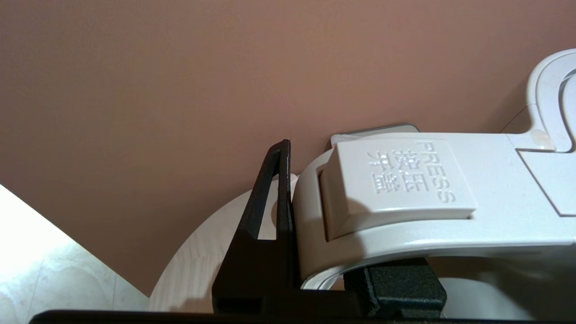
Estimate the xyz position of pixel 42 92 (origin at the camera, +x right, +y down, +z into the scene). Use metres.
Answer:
(-0.292, -0.087, 0.343)

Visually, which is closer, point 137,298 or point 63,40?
point 63,40

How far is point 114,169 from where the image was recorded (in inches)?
18.23

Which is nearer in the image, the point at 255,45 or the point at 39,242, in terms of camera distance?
the point at 255,45

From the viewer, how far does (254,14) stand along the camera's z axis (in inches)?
13.50

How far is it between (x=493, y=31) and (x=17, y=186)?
77.7 centimetres

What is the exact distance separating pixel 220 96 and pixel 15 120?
0.254 metres

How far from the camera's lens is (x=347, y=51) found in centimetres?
41.6

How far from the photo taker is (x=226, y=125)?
0.457 m

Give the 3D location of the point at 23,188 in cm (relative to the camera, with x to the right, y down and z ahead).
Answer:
(-40.8, 3.5, 44.4)

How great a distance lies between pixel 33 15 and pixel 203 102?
193 mm

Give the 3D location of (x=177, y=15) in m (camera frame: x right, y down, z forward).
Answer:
(-0.123, -0.166, 0.320)

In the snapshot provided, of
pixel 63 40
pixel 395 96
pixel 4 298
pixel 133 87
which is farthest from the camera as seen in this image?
pixel 4 298

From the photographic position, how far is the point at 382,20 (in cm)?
39.4

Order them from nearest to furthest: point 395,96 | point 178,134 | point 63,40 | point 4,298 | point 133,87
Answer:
1. point 63,40
2. point 133,87
3. point 178,134
4. point 395,96
5. point 4,298

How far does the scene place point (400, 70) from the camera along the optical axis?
47.0 centimetres

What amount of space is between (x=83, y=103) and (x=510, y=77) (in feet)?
2.361

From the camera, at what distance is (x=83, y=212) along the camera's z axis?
1.716 feet

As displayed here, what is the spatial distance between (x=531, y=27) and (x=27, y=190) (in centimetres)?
84.8

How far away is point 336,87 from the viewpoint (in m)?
0.459

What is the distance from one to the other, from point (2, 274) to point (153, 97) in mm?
1443

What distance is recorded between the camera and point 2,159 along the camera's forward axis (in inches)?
15.67

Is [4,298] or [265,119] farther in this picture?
[4,298]
